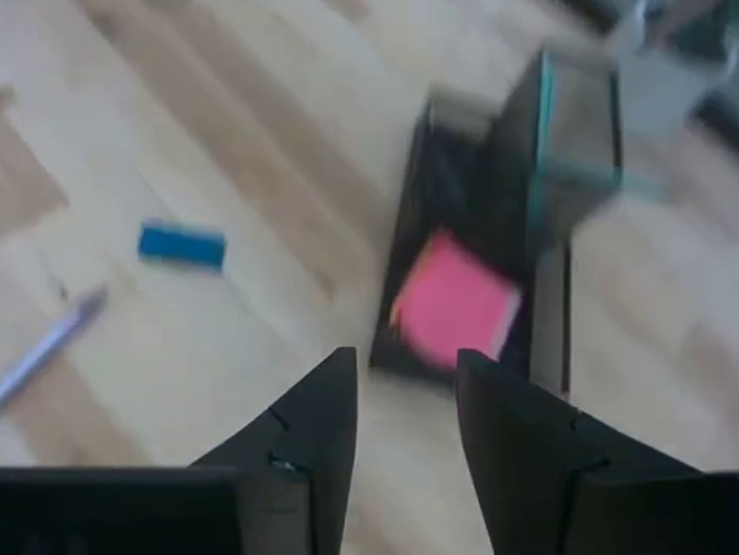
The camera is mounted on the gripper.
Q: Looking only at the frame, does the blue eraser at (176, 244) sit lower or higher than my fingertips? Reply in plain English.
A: In the frame, the blue eraser at (176, 244) appears higher than the fingertips.
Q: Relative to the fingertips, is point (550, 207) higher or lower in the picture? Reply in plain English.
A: Point (550, 207) is higher in the picture.
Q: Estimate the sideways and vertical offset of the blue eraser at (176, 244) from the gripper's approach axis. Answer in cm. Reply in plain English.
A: Move the gripper 12.4 cm to the left and 3.1 cm down.
